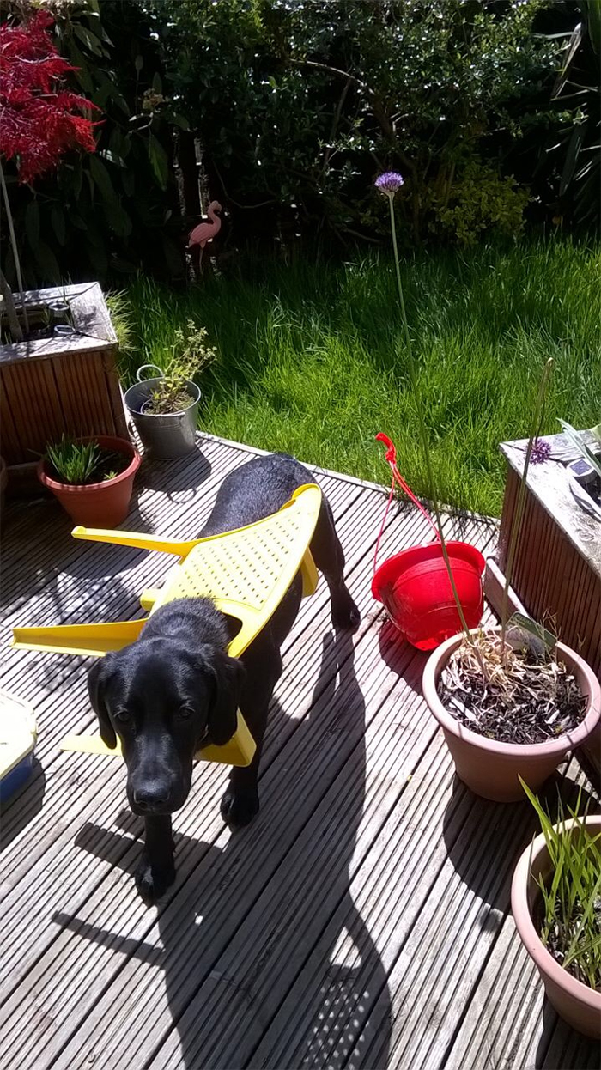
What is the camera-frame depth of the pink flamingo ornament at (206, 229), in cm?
442.0
